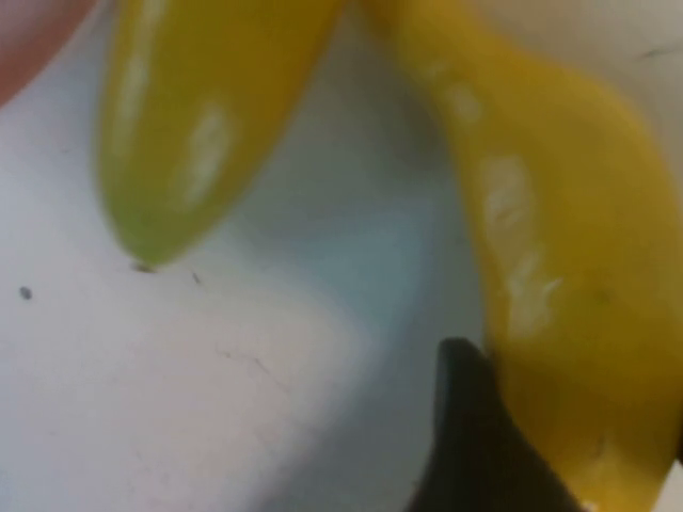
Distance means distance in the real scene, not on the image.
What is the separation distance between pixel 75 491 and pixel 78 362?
39 mm

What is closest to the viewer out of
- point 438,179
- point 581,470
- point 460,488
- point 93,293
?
point 460,488

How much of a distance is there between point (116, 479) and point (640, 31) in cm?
16.1

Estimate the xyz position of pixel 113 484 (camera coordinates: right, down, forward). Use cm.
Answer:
(-5.8, 5.9, 17.3)

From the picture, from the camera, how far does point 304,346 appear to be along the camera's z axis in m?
0.151

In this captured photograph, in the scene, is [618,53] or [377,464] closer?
[618,53]

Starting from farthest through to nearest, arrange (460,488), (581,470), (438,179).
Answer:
(438,179)
(581,470)
(460,488)

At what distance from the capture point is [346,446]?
157mm

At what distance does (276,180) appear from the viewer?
14.0 centimetres

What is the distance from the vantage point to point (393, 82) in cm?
12.9

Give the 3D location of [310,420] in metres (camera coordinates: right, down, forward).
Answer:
(-0.005, 0.039, 0.157)

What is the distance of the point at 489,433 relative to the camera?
0.083 m

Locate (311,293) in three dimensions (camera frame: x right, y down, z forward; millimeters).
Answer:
(-5, 7, 147)

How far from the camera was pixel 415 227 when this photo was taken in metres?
0.138

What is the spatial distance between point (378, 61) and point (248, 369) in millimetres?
77

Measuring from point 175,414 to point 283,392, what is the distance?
1.16 inches

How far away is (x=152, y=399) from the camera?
16.3 cm

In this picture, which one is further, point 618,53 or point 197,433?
point 197,433

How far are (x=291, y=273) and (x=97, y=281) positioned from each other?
0.158 feet

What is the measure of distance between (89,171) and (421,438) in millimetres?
99

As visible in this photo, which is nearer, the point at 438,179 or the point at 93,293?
the point at 438,179

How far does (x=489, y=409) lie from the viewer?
0.089 m

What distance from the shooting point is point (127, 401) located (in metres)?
0.164
